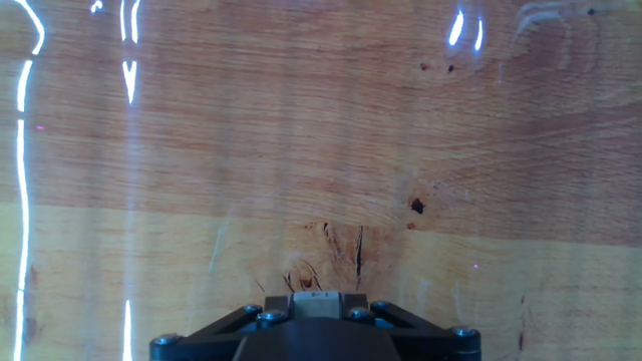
point (586, 269) distance from viewpoint: 0.300 m
depth of point (560, 48): 0.293 m
point (476, 194) / point (586, 269) distance: 0.089 m
viewer distance to point (415, 86): 0.292 m
point (476, 194) camera depth: 0.295 m
point (511, 49) observed depth: 0.292 m
